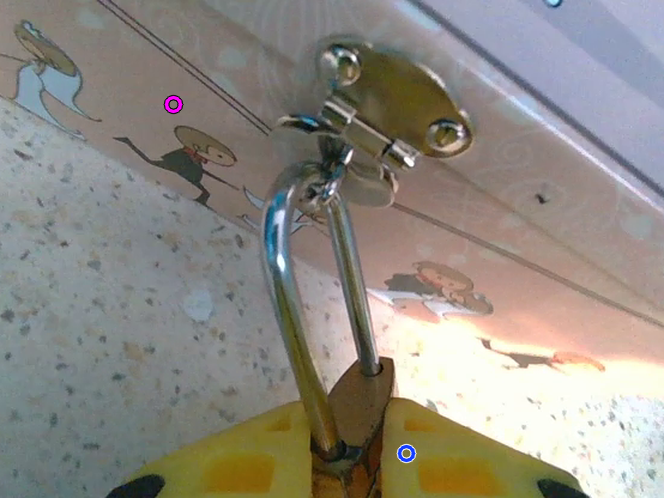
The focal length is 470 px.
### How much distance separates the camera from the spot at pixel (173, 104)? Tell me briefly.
I'd estimate 8.3 cm.

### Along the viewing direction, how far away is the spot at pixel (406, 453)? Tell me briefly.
6.9 cm, roughly.

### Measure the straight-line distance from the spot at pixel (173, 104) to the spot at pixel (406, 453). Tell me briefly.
Around 7.0 cm.

